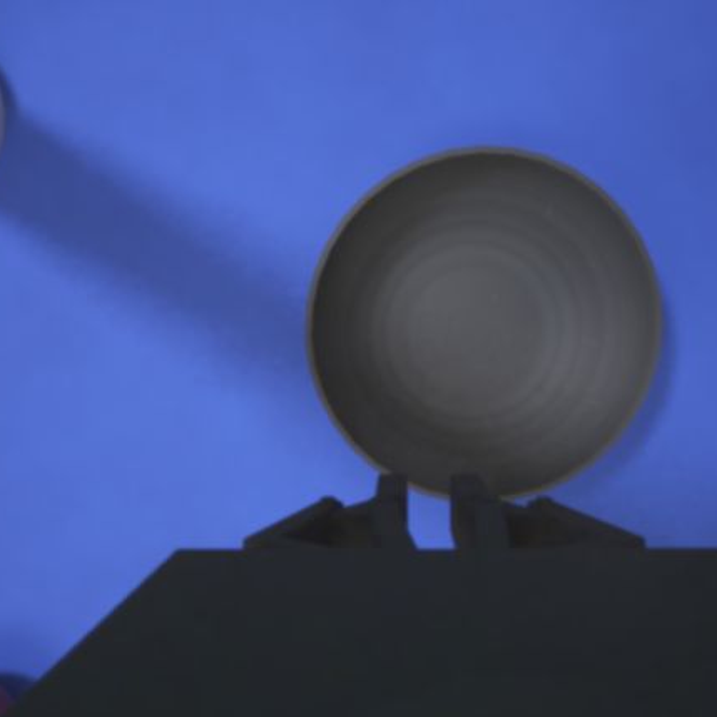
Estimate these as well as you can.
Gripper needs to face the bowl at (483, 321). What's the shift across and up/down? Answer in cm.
Right by 3.6 cm and up by 6.5 cm
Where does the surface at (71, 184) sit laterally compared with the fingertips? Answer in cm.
Left by 18.7 cm
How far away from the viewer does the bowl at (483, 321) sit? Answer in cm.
25.0 cm
